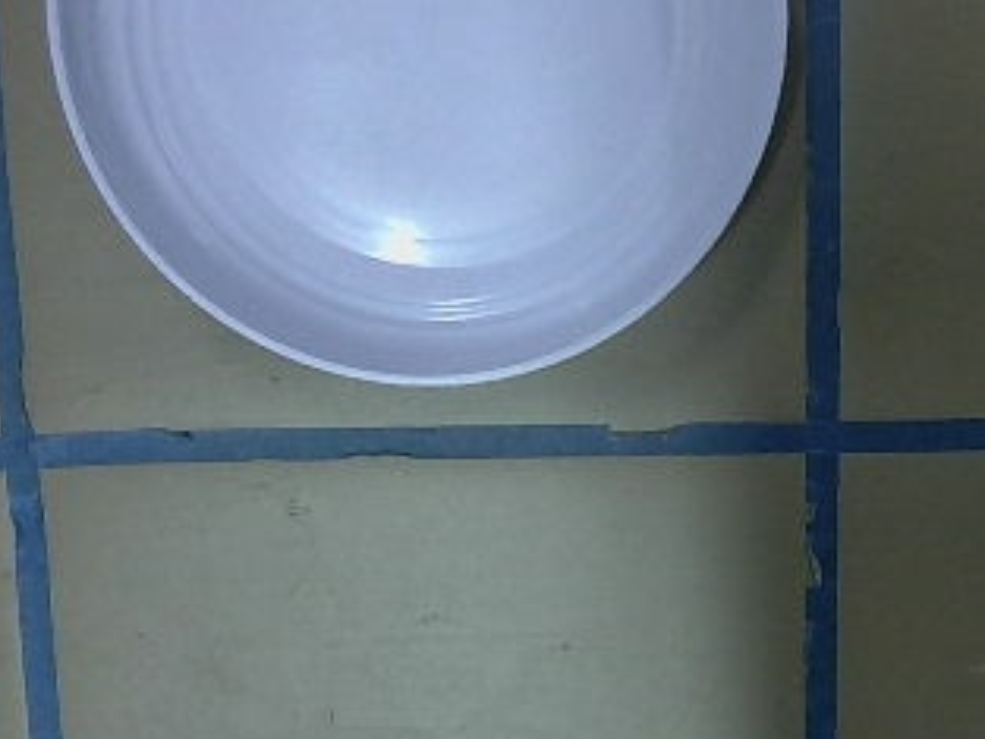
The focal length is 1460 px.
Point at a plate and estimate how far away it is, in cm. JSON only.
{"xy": [416, 23], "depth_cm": 41.7}
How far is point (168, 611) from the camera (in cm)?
45.0
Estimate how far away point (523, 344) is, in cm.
41.9
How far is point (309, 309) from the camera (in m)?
0.420
